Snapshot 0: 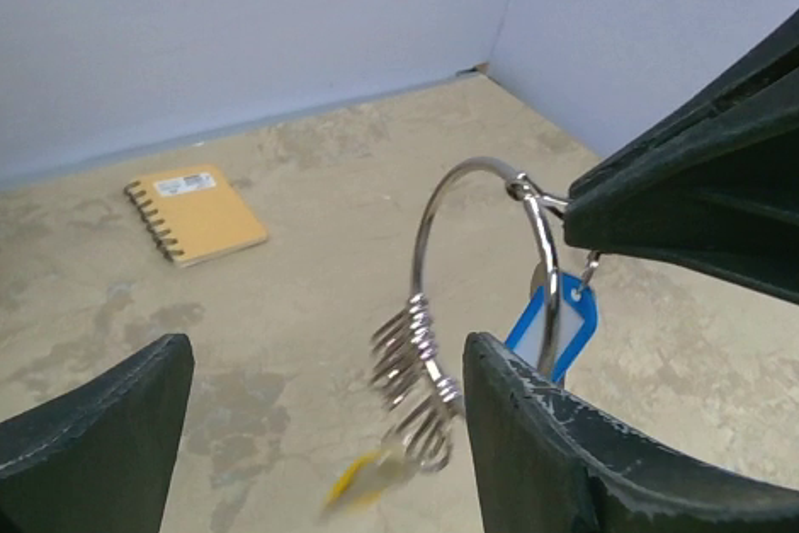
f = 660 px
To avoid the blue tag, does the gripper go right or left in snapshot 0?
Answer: left
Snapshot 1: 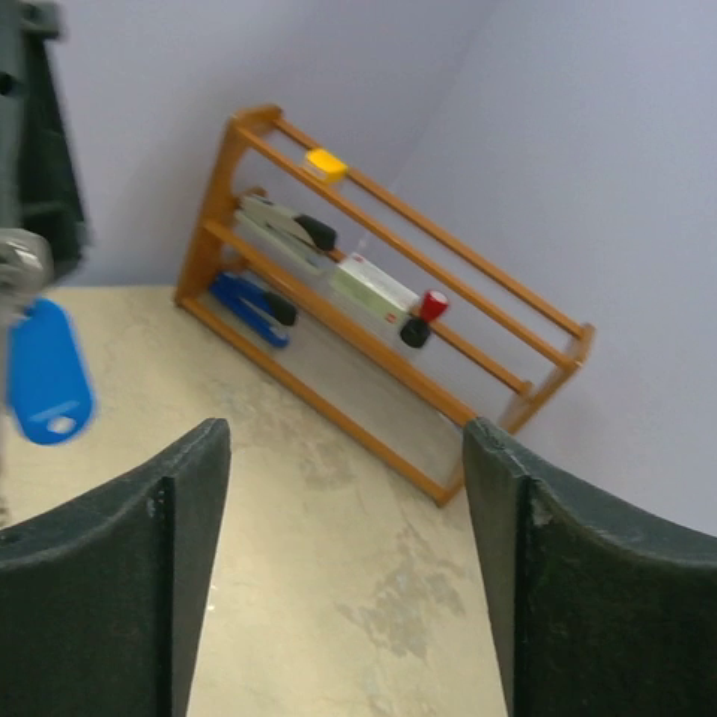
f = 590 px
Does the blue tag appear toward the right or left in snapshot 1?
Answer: left
